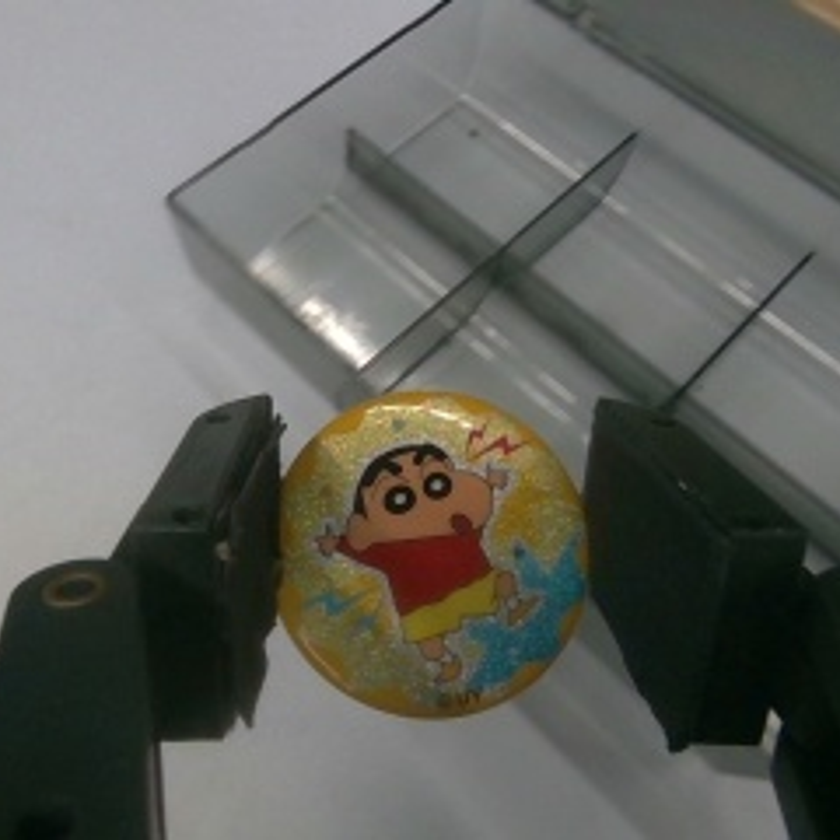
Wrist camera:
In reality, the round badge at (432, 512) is 34 millimeters wide.
